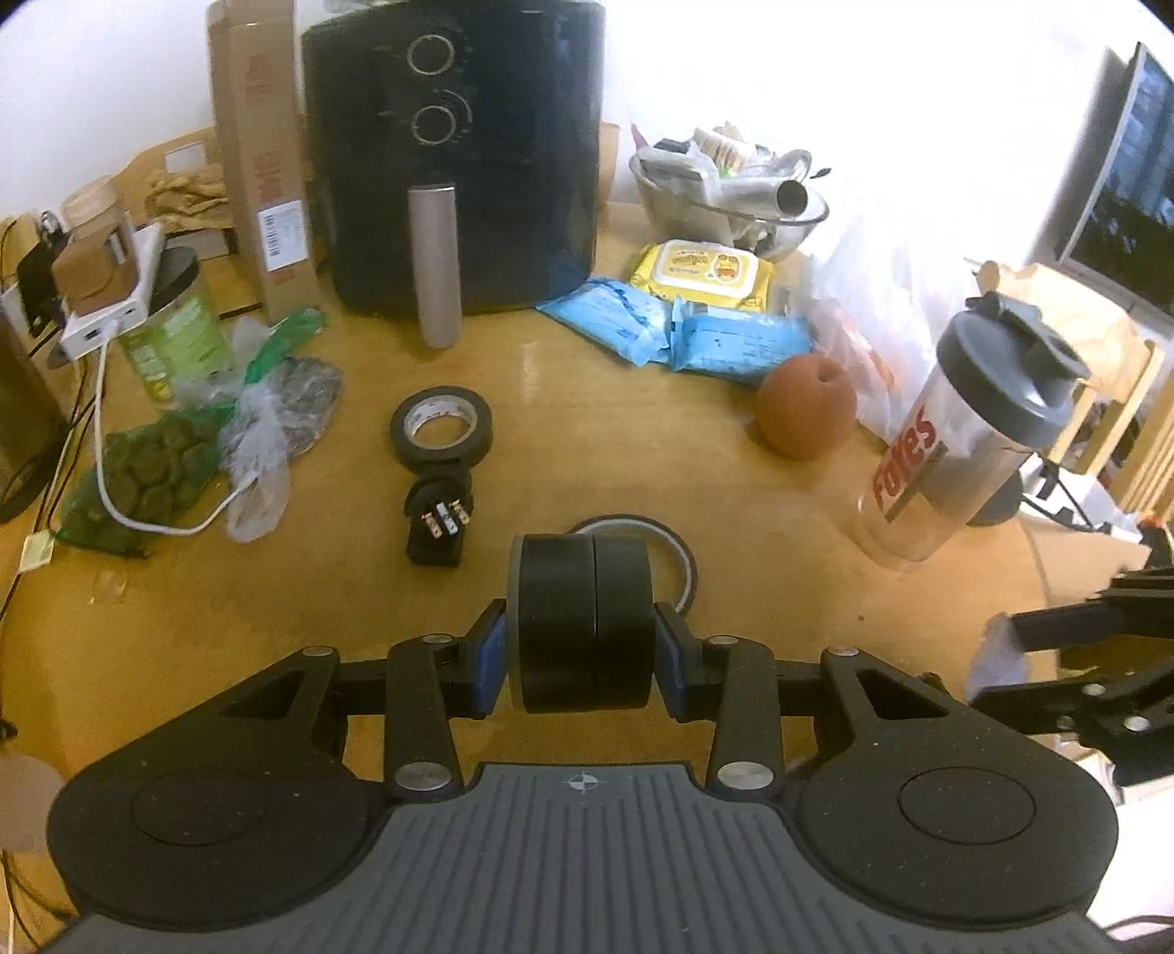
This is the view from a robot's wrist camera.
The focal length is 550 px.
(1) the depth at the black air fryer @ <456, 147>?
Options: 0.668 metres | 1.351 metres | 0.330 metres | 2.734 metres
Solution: 0.330 metres
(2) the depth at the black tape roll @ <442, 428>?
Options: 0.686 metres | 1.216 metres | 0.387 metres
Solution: 0.387 metres
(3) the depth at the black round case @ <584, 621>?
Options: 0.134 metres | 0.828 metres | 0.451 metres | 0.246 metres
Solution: 0.134 metres
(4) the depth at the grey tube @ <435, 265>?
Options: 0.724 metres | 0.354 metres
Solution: 0.354 metres
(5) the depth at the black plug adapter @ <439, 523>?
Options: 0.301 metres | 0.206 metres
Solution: 0.301 metres
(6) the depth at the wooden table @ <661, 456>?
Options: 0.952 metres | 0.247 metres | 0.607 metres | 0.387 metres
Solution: 0.387 metres
